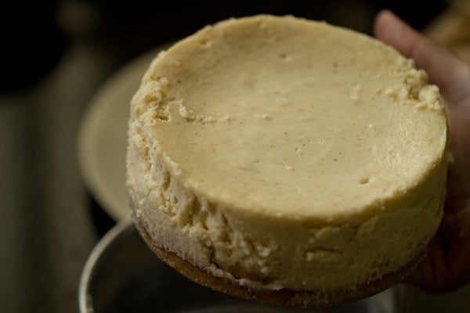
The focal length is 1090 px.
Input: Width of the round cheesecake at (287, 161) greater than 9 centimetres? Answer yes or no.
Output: Yes.
